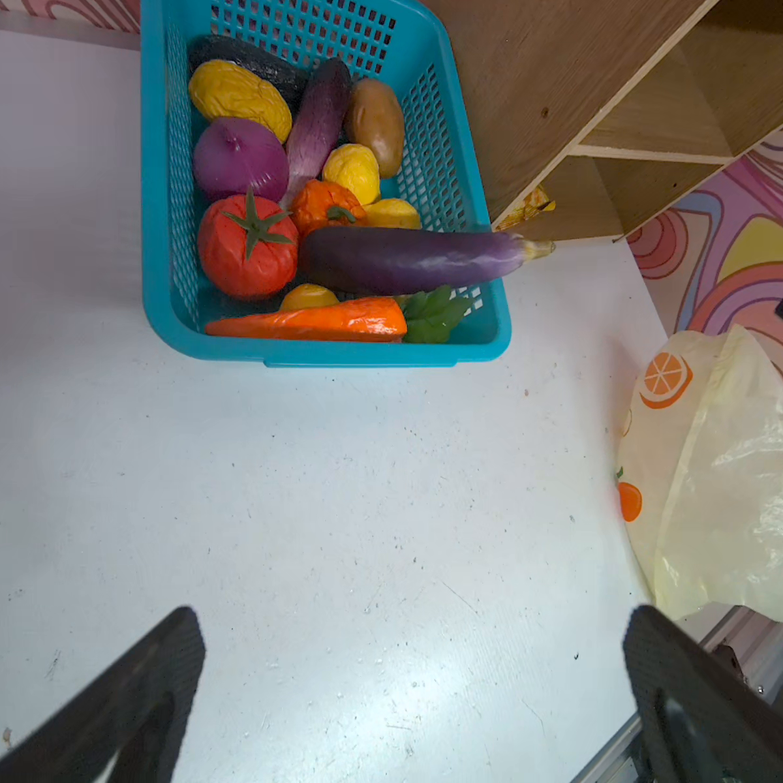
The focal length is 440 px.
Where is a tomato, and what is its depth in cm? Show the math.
Pixel: (246, 240)
Endpoints: (198, 245), (297, 245)
Size in the image = 297 - 198 = 99 px
Real size ≈ 7.0 cm
Depth = focal length * real size / size in the image = 440 * 7.0 / 99 = 31.1 cm
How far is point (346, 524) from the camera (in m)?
0.363
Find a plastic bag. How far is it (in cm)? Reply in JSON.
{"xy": [729, 498], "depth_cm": 41.0}
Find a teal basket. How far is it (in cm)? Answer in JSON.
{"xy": [389, 39], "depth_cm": 44.7}
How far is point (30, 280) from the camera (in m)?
0.309
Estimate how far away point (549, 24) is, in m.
0.350
